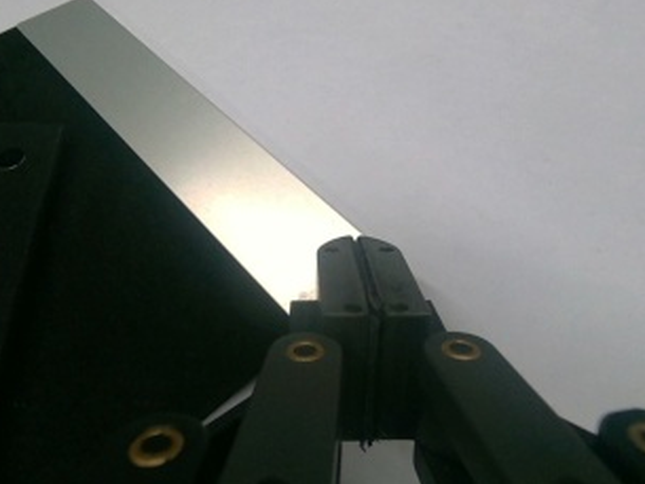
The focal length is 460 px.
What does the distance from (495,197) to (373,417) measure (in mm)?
82

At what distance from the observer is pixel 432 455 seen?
6.9 cm

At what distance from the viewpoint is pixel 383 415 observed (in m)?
0.076

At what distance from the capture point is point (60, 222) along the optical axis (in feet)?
0.349

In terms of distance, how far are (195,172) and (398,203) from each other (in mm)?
57

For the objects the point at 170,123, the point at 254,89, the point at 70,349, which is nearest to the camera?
the point at 70,349

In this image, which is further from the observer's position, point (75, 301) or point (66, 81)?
point (66, 81)

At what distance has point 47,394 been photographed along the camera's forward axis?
84 millimetres

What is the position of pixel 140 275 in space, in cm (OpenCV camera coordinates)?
(-3.9, 0.7, 9.7)

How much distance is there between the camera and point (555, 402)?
0.343ft

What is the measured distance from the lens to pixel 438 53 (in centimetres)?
16.5

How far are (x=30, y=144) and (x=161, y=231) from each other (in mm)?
52

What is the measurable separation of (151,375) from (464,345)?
0.188 ft

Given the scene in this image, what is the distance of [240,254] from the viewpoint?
0.332 feet

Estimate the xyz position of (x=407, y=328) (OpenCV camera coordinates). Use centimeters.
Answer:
(1.3, 1.4, 7.4)

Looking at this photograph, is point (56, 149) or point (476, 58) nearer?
point (56, 149)

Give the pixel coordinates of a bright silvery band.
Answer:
[206,189]

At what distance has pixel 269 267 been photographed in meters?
0.099
